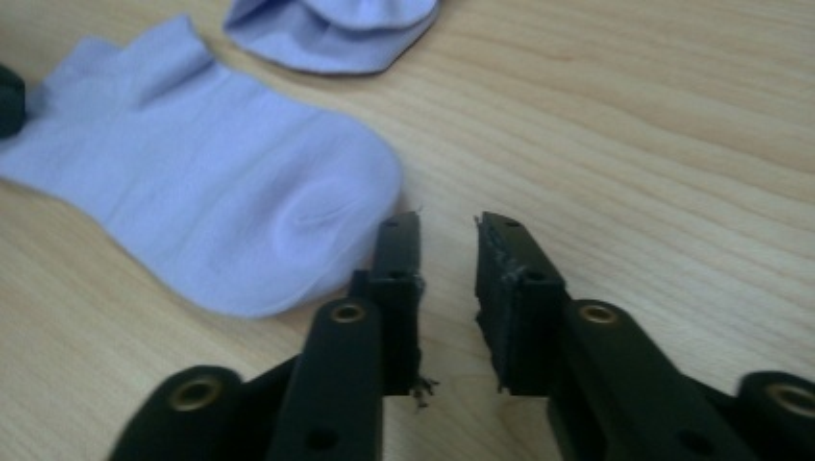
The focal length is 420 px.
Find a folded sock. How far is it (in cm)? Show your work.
Location: (335, 29)
Opposite edges: (229, 37), (418, 37)
Size in pixels = 418 - 229 = 189 px
Real size: about 8.5 cm
Depth = focal length * real size / size in pixels = 420 * 8.5 / 189 = 18.9 cm
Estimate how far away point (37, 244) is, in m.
0.16
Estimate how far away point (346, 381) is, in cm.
5.7
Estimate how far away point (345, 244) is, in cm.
11.6
